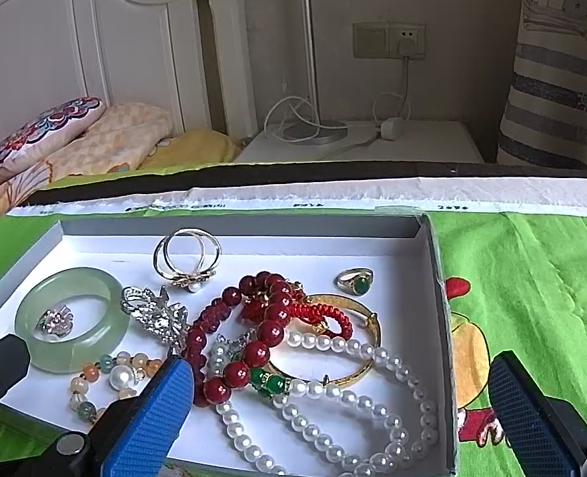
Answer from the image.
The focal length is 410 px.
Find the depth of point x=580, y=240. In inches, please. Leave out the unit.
10.0
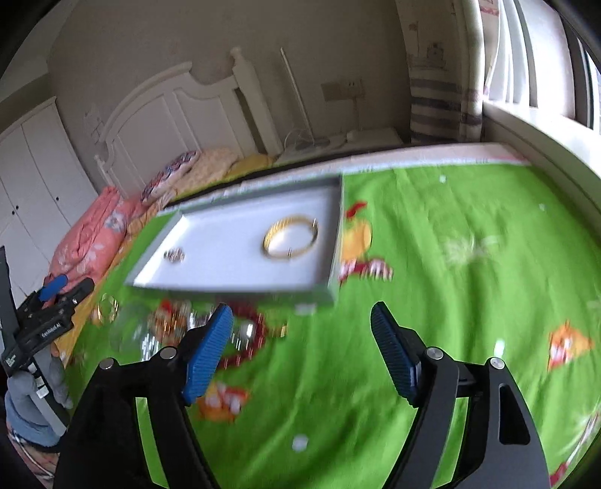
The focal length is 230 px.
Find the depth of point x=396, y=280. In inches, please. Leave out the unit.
7.1
